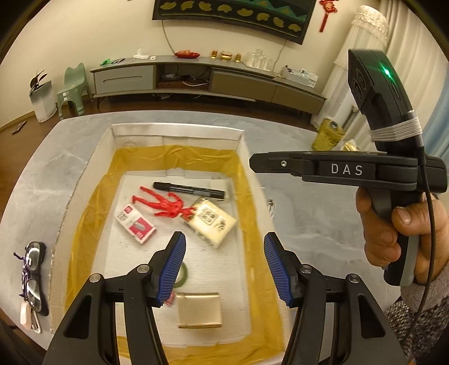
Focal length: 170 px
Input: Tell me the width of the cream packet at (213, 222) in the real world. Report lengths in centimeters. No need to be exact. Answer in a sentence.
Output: The span of the cream packet at (213, 222) from edge to edge is 6 cm.
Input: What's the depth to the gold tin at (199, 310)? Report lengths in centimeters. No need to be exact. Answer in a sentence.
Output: Seen from the camera, the gold tin at (199, 310) lies at a depth of 16 cm.
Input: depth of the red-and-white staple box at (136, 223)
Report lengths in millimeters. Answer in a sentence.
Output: The range from the camera to the red-and-white staple box at (136, 223) is 245 mm.
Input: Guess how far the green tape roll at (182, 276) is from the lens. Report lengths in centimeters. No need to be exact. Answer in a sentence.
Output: The green tape roll at (182, 276) has a depth from the camera of 23 cm.
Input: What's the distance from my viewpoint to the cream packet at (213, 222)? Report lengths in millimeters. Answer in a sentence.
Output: Relative to the camera, the cream packet at (213, 222) sits at a depth of 264 mm.
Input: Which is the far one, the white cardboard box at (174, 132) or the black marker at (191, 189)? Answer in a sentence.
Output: Of the two, the white cardboard box at (174, 132) and the black marker at (191, 189), the farther is the black marker.
